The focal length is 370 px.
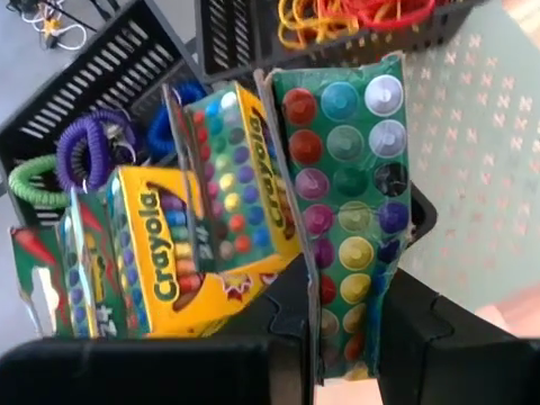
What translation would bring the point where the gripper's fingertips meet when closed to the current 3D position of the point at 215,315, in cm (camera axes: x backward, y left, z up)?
(-3.8, 4.2, -2.4)

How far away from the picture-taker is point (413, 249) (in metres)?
0.200

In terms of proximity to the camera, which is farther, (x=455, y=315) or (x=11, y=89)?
(x=11, y=89)

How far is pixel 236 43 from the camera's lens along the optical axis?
0.808 ft

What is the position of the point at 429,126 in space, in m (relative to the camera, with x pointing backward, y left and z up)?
(-0.207, -0.094, 0.045)

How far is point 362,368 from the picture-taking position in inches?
3.15

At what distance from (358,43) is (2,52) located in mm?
2591

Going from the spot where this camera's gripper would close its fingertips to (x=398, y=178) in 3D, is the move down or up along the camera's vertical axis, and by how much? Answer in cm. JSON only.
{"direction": "up", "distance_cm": 2.5}

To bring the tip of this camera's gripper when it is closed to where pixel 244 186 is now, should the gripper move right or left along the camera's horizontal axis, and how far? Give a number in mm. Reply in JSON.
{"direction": "left", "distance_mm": 30}

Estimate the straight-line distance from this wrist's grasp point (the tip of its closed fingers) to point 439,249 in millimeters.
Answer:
113

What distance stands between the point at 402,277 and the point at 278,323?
0.034 metres

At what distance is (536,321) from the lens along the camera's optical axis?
289mm

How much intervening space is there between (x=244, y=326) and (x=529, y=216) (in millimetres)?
183

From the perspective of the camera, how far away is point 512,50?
0.639 ft

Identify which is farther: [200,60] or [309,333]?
[200,60]

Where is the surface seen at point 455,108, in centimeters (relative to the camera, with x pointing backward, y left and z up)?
(-20.3, -10.8, 5.5)

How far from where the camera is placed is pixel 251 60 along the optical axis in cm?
25.7

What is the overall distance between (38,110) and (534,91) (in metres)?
0.320

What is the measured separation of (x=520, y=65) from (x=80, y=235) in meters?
0.243

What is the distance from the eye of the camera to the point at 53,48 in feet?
6.554

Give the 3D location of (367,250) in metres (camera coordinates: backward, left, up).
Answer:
(-0.074, -0.020, -0.010)

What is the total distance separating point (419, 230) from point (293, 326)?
0.133 m

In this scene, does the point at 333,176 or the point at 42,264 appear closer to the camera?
the point at 333,176

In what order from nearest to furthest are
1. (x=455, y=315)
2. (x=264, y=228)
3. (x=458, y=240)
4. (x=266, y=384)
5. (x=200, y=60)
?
(x=266, y=384)
(x=455, y=315)
(x=264, y=228)
(x=458, y=240)
(x=200, y=60)

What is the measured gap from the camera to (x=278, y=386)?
42 millimetres

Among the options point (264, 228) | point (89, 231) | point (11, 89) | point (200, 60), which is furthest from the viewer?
point (11, 89)

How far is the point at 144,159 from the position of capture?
27.2cm
